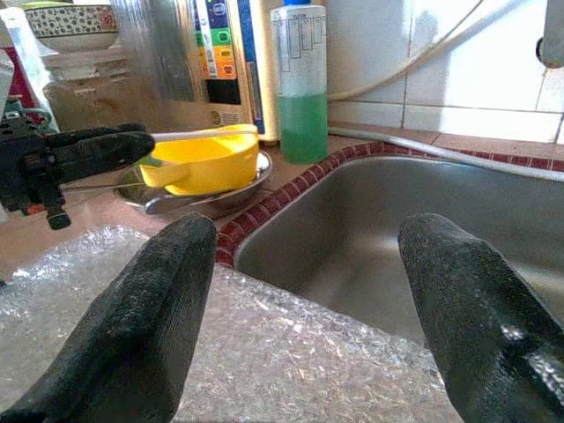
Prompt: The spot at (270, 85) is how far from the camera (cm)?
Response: Roughly 42.2 centimetres.

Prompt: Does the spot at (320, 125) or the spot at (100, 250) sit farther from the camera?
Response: It would be the spot at (320, 125).

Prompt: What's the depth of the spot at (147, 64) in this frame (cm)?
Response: 46.3 centimetres or so.

